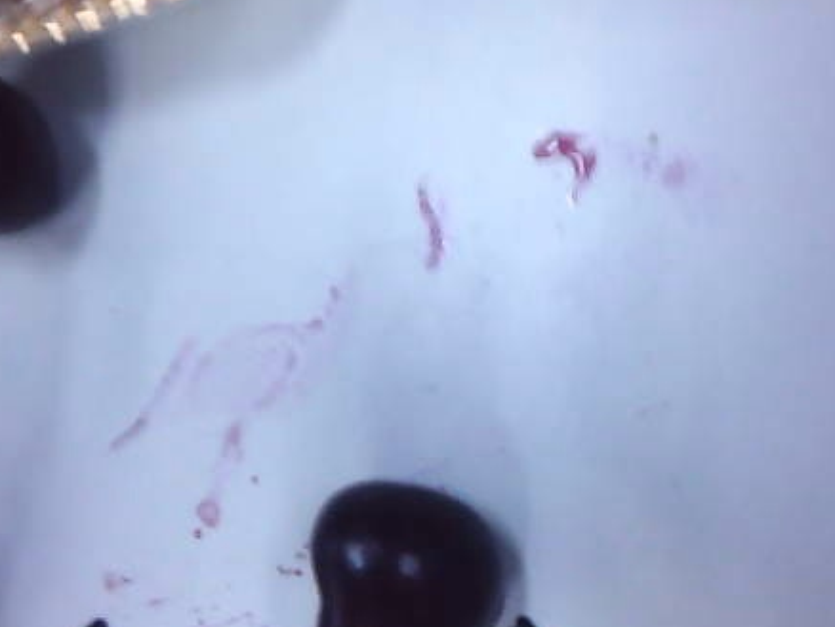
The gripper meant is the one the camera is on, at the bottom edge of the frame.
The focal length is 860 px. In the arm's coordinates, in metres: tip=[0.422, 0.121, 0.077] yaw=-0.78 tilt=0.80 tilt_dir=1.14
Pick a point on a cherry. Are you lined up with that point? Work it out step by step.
Cherry: at (403, 580)
Spot straight below the gripper: (386, 593)
Gap right in the picture ~ 0.003 m
Gap up in the picture ~ 0.001 m
Picture right, in the arm's axes = (cos(yaw), sin(yaw)) = (cos(-0.78), sin(-0.78)) = (0.711, -0.703)
Picture up, in the arm's axes = (-sin(yaw), cos(yaw)) = (0.703, 0.711)
Move = gap right * picture right + gap up * picture up = 0.003 * (0.711, -0.703) + 0.001 * (0.703, 0.711) = (0.003, -0.001) m
Goal = tip + move = (0.422, 0.121) + (0.003, -0.001) = (0.425, 0.120) m
Distance to move = sqrt(0.003**2 + (-0.001)**2) = 0.003 m
Lined up (within 0.02 m)? 0.003 < 0.02, so yes
